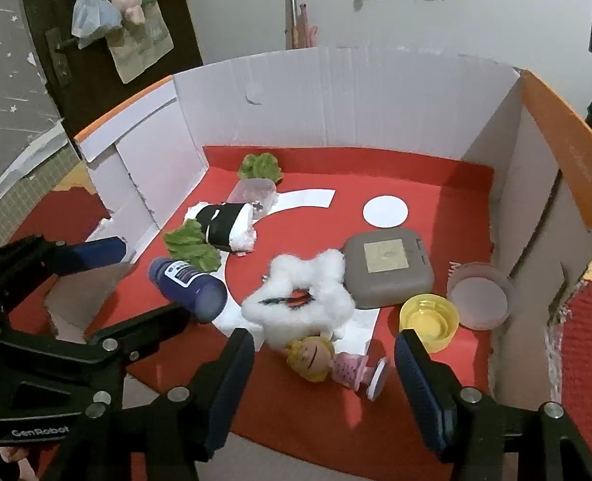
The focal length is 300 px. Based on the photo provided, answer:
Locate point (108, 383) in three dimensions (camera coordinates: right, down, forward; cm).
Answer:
(-7.3, 5.3, 8.8)

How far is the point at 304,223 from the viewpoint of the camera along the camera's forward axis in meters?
0.217

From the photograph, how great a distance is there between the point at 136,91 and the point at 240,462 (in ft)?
4.666

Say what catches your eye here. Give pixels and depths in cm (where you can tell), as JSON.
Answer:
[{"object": "fluffy white star ring", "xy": [300, 296]}, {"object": "yellow cap", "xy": [429, 320], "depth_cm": 14.0}, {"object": "grey square box", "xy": [387, 265], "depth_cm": 15.6}, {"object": "little doll", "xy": [332, 363], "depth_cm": 13.0}, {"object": "translucent round lid", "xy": [479, 300], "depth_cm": 14.0}, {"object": "white paper disc", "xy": [386, 211], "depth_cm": 20.9}]

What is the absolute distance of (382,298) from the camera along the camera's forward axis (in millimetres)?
148

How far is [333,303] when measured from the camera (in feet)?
0.473

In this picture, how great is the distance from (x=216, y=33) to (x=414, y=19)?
0.937m

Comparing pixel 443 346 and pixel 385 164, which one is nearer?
pixel 443 346

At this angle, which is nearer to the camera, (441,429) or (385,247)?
(441,429)

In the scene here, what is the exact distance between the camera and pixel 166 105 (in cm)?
22.8

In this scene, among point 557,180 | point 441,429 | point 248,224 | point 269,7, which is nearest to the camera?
point 441,429

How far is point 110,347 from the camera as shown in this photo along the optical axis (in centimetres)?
10.2

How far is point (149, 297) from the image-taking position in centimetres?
19.6

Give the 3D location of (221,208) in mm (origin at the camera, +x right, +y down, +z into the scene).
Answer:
(-54, -24, 212)

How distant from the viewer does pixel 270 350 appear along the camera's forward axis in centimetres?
15.3

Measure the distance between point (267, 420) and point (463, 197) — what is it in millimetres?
203

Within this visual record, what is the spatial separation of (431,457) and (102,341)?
0.155m

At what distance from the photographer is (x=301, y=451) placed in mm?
115
